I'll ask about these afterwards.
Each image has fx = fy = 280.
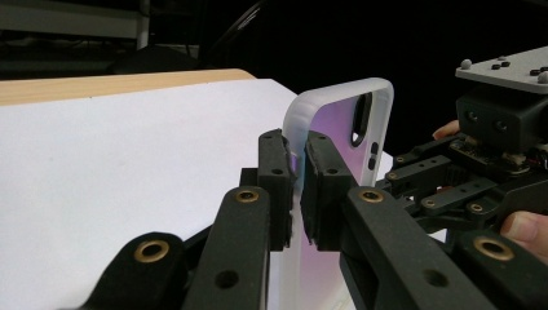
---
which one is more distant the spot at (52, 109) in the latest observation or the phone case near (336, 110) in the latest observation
the spot at (52, 109) in the latest observation
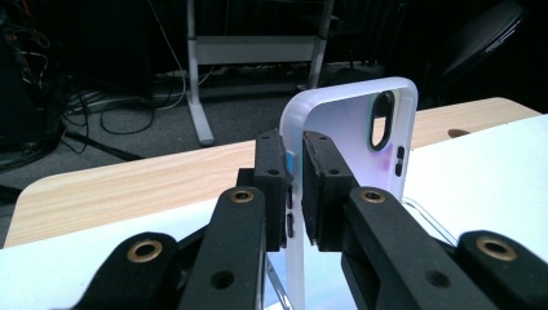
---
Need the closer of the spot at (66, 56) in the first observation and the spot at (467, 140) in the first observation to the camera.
the spot at (467, 140) in the first observation
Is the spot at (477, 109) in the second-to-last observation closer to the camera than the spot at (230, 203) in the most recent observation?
no
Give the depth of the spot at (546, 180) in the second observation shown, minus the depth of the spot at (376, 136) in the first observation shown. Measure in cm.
13.0 centimetres
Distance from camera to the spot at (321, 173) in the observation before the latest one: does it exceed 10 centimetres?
no
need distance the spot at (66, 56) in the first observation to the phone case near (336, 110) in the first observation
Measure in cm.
207.3 centimetres
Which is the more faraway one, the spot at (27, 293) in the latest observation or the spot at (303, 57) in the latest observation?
the spot at (303, 57) in the latest observation
